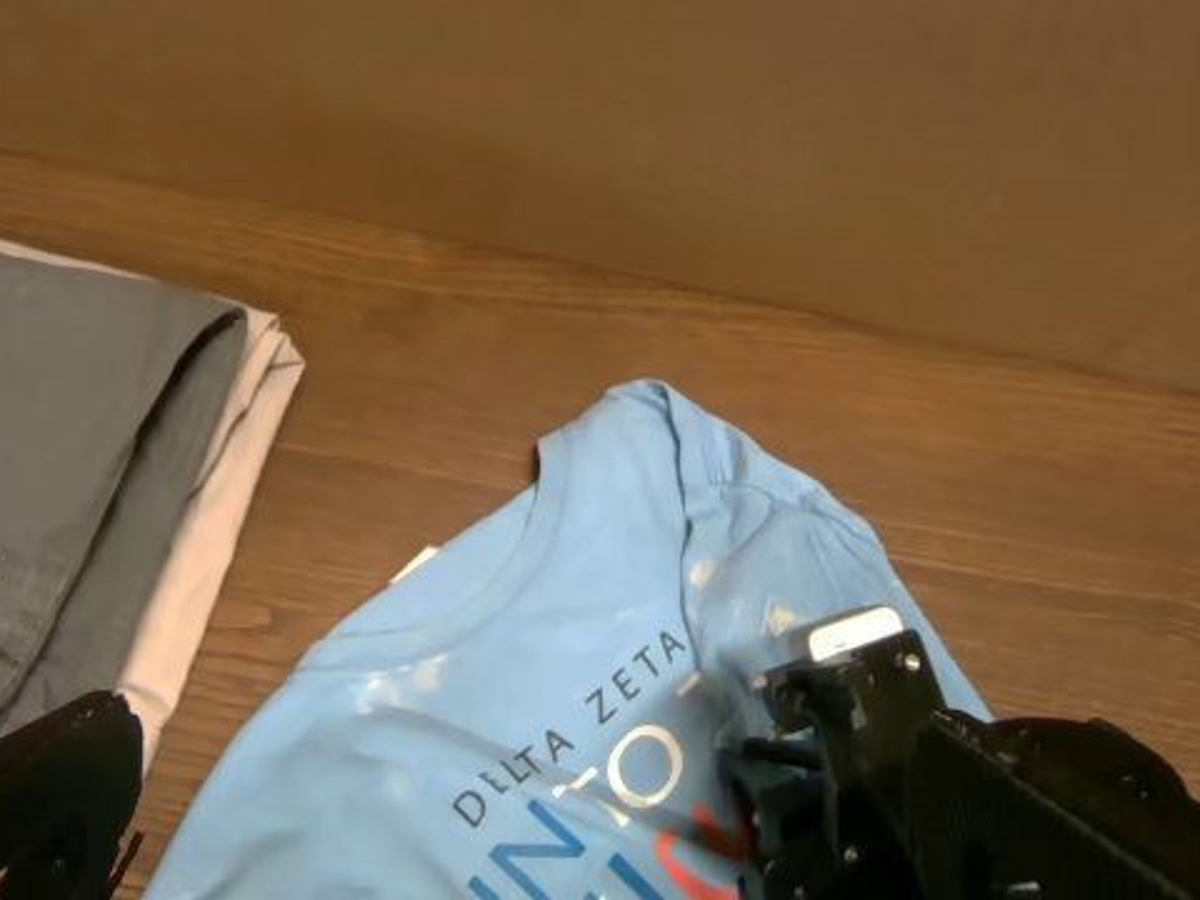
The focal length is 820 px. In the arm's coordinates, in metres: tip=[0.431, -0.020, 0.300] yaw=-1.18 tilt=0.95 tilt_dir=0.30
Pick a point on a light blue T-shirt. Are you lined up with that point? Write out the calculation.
Light blue T-shirt: pixel (473, 758)
Spot straight below the gripper: (440, 844)
Offset right in the picture ≈ 0.014 m
Offset up in the picture ≈ 0.036 m
Picture right, in the arm's axes = (cos(yaw), sin(yaw)) = (cos(-1.18), sin(-1.18)) = (0.381, -0.925)
Picture up, in the arm's axes = (-sin(yaw), cos(yaw)) = (0.925, 0.381)
Move = offset right * picture right + offset up * picture up = 0.014 * (0.381, -0.925) + 0.036 * (0.925, 0.381) = (0.039, 0.001) m
New position = tip + move = (0.431, -0.020) + (0.039, 0.001) = (0.470, -0.019) m
Distance to move = sqrt(0.039^2 + 0.001^2) = 0.039 m
Lined up (within 0.02 m)? 0.039 >= 0.02, so no
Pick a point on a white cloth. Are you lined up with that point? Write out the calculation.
White cloth: pixel (173, 621)
Spot straight below the gripper: (440, 844)
Offset right in the picture ≈ -0.132 m
Offset up in the picture ≈ 0.093 m
Picture right, in the arm's axes = (cos(yaw), sin(yaw)) = (cos(-1.18), sin(-1.18)) = (0.381, -0.925)
Picture up, in the arm's axes = (-sin(yaw), cos(yaw)) = (0.925, 0.381)
Move = offset right * picture right + offset up * picture up = -0.132 * (0.381, -0.925) + 0.093 * (0.925, 0.381) = (0.036, 0.158) m
New position = tip + move = (0.431, -0.020) + (0.036, 0.158) = (0.467, 0.138) m
Distance to move = sqrt(0.036^2 + 0.158^2) = 0.162 m
Lined up (within 0.02 m)? 0.162 >= 0.02, so no
